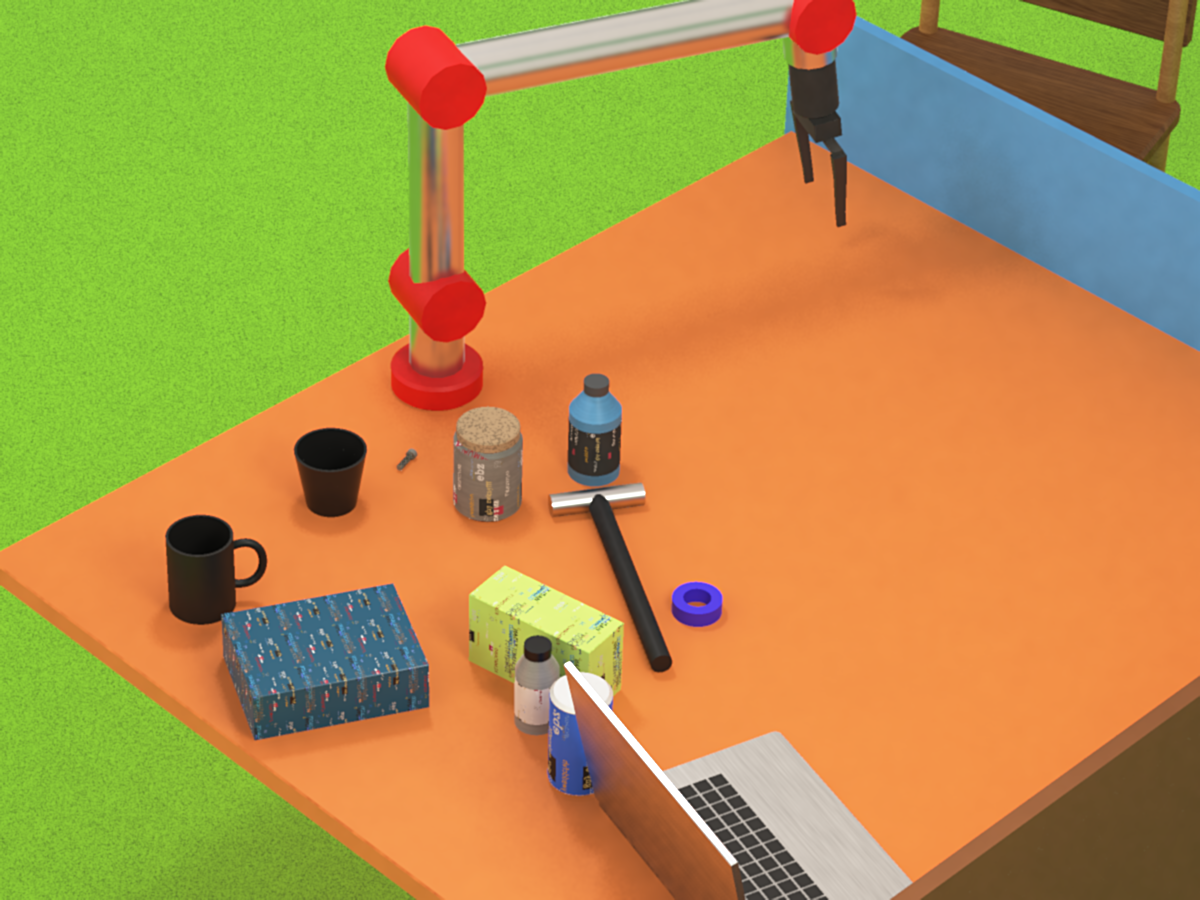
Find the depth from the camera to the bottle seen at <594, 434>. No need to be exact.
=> 4.3 m
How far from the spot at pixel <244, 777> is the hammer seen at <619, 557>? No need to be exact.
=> 0.9 m
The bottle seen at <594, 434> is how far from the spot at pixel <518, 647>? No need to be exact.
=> 0.4 m
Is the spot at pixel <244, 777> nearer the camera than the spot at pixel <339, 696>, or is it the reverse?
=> the spot at pixel <339, 696>
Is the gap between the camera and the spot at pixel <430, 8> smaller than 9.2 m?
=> yes
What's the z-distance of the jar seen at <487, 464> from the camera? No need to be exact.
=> 4.2 m
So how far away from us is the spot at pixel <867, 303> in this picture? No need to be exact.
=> 4.6 m
